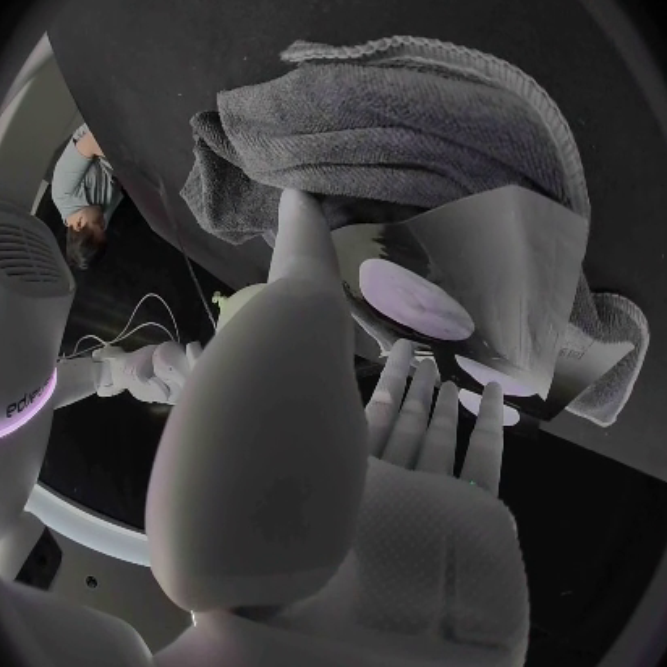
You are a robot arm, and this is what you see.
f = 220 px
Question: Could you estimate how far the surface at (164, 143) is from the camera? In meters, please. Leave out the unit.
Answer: 0.122

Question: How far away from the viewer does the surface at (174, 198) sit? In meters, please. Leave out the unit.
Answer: 0.208

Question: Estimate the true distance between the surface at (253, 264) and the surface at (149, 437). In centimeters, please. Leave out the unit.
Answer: 134.2

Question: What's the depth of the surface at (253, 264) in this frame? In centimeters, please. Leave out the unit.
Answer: 31.2

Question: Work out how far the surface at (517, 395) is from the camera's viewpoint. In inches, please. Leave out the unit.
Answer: 6.2

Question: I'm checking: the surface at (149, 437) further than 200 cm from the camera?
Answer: No

